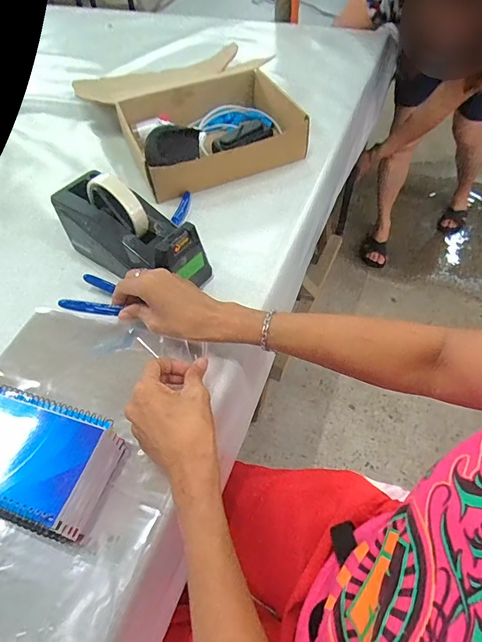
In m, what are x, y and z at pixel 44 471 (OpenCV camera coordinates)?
(-0.163, 0.124, 0.335)

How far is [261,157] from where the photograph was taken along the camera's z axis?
0.635 metres

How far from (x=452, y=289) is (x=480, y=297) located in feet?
0.310

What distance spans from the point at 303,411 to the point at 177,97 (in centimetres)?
91.9

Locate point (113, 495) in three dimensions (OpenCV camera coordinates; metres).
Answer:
(-0.119, 0.163, 0.378)

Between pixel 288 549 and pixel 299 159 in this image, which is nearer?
pixel 288 549

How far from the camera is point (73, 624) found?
0.320 meters

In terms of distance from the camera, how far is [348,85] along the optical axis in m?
0.821

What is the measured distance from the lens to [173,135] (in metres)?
0.586

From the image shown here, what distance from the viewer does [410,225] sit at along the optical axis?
165.4 centimetres

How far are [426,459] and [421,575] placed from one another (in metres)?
1.030

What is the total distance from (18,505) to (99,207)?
0.327m

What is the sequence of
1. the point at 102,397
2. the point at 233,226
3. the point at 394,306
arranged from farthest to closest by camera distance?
the point at 394,306
the point at 233,226
the point at 102,397

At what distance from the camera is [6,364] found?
464 millimetres

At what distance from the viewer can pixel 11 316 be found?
0.508 metres

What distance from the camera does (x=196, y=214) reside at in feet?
1.999

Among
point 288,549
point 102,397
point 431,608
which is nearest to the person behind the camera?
point 431,608

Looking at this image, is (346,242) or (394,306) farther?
(346,242)

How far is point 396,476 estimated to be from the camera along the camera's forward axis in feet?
3.756

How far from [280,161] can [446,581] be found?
1.949 ft

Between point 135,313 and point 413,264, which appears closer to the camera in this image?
point 135,313

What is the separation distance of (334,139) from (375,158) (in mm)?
618

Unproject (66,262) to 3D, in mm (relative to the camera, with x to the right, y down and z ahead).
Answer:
(-242, -81, 560)
